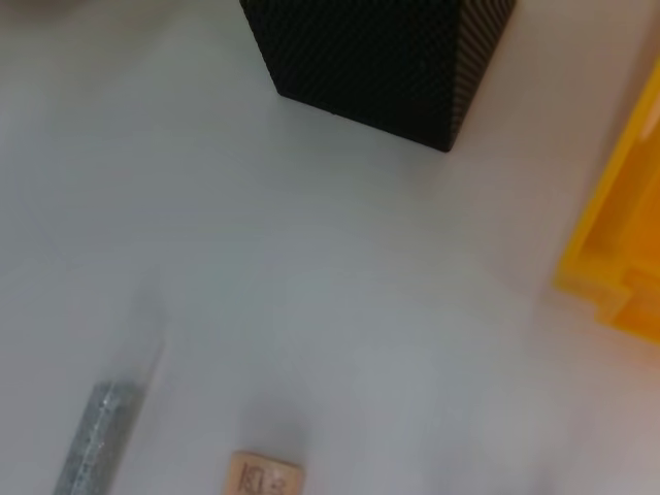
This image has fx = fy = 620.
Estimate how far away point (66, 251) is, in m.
0.23
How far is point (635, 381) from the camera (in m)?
0.19
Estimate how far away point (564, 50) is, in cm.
22.7
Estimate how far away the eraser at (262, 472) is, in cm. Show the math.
Real span ~ 2.3 cm
Edges: (227, 472), (304, 472)
Span in pixels = 304 - 227 = 77 px
Depth = focal length * real span / span in pixels = 620 * 2.3 / 77 = 18.5 cm
